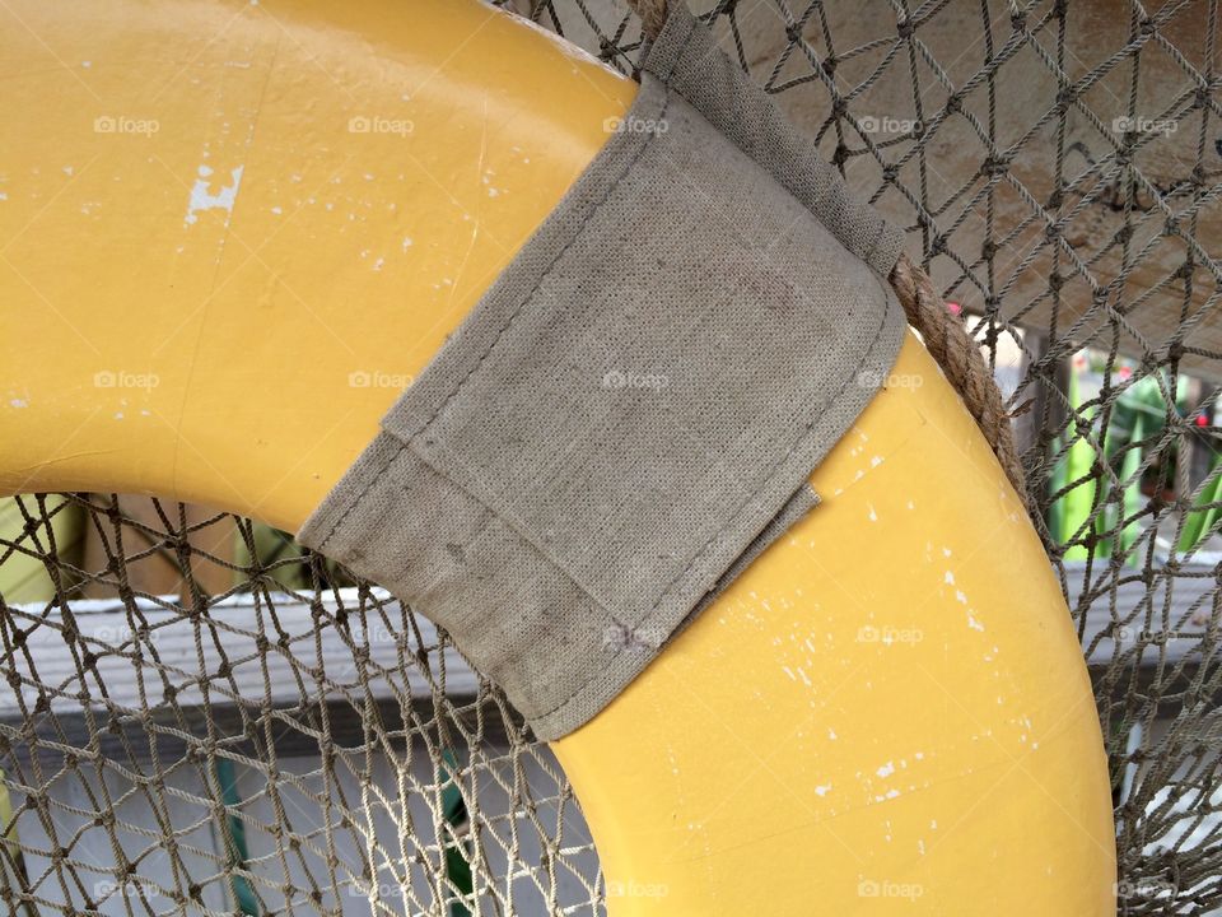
Please estimate how far the braided rope at <959, 363> lies from the point at <768, 545>. Use a full sentence. -> A straight line from the braided rope at <959, 363> to the point at <768, 545> would be 0.068m long.
What is the distance between the point at <674, 766> and the point at <103, 424>, measured point to point? Use a full sentence. -> The estimated distance from the point at <103, 424> to the point at <674, 766> is 0.150m.
Does the braided rope at <959, 363> sit beyond the 0.19m mark from the camera? Write 1 for yes and 0 for no. -> 1
What's the range from the camera to the point at <674, 766>? Tell me briefly. -> Measured from the camera, the point at <674, 766> is 0.377m away.
Distance of the point at <768, 545> from the lens? Use a full sentence. -> In this image, the depth of the point at <768, 545> is roughly 0.365m.
Camera-to-point at <59, 130> range? Tell me briefly. -> Measured from the camera, the point at <59, 130> is 0.343m away.
